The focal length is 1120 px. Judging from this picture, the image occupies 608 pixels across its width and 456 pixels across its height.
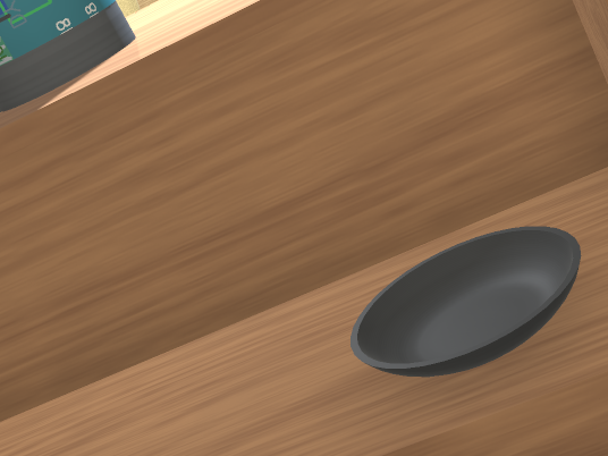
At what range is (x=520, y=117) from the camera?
0.513 m

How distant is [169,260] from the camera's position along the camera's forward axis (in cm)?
55.5

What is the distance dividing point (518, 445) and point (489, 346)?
0.693ft

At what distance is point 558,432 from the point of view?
1.881ft

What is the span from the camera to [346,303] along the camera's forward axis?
521mm

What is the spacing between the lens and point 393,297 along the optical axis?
1.520ft

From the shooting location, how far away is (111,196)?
545mm

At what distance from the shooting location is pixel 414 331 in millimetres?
451

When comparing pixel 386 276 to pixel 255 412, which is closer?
pixel 255 412

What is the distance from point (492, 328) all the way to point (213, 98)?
7.03 inches

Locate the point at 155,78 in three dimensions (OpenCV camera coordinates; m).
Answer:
(-0.046, -0.046, 0.345)

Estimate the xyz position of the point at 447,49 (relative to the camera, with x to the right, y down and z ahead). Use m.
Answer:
(0.064, -0.080, 0.504)

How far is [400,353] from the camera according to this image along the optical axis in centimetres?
43.7

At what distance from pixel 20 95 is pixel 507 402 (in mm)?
197

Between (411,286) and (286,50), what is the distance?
125 millimetres
